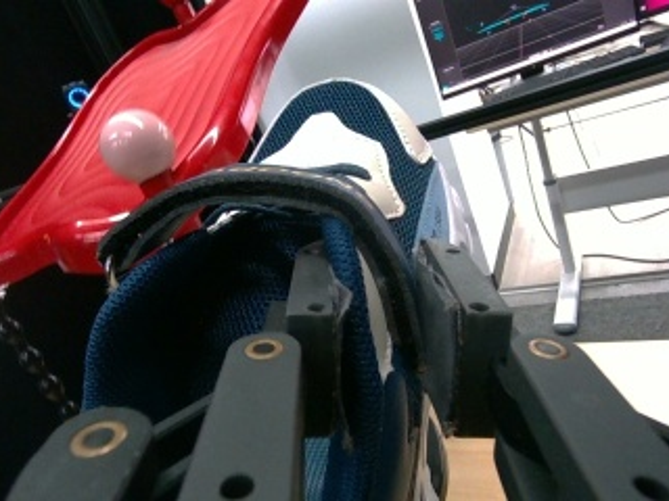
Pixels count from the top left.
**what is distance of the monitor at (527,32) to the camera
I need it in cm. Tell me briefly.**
Depth: 143.0 cm.

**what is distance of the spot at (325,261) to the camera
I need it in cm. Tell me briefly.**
Depth: 9.4 cm.

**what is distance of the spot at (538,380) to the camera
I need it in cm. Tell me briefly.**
Depth: 6.2 cm.

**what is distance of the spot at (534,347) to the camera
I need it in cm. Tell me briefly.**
Depth: 7.1 cm.

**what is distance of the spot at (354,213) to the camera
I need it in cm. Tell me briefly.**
Depth: 9.3 cm.

